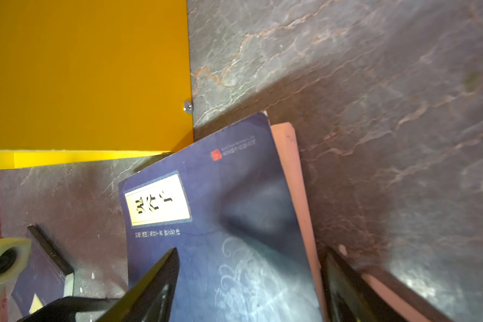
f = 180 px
the outermost navy book at (207, 202) left-right offset from the fingertips (centimeters) = 2.3 left
measured depth of the outermost navy book at (207, 202) (centimeters) = 11.5
wrist frame vert delta from the gripper axis to the outermost navy book at (207, 202) (centimeters) = 1.1 up
